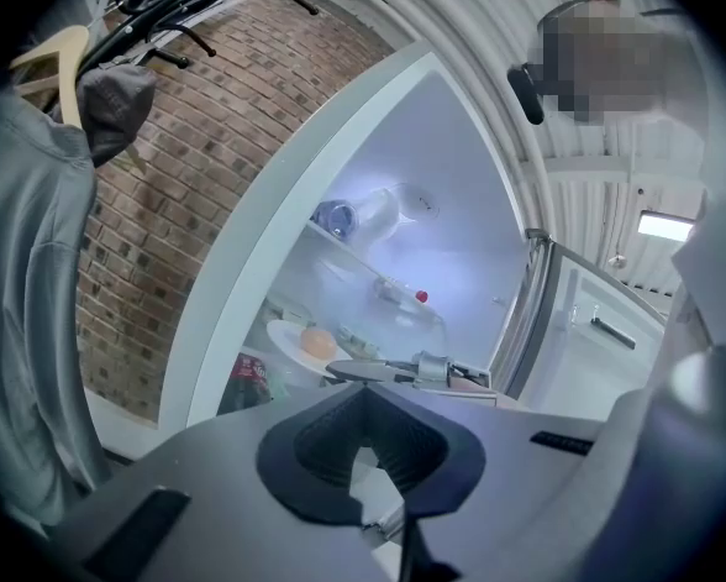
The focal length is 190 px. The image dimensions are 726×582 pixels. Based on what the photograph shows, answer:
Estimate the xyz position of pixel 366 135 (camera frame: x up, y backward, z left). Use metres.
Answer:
(0.114, -0.113, -0.002)

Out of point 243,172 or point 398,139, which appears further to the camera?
point 243,172

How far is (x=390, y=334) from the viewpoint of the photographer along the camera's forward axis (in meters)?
0.556

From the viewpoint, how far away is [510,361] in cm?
29.5

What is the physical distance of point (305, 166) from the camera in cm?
9.7

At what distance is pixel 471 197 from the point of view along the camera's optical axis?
0.307 m

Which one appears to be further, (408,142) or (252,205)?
(408,142)

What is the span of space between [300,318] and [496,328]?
1.354 feet

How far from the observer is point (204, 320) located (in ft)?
0.279

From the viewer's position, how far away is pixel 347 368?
0.208m

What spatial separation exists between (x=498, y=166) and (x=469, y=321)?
32.4cm

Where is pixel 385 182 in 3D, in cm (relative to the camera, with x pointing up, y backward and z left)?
(24.7, -38.6, -5.1)

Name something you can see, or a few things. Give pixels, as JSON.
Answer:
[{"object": "plate", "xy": [289, 342]}]

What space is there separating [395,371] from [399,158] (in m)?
0.360

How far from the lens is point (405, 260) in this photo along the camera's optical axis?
0.652 m

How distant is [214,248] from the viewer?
0.083 metres

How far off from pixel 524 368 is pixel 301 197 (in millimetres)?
432

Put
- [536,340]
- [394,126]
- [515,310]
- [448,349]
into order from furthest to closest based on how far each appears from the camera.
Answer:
[448,349], [515,310], [536,340], [394,126]
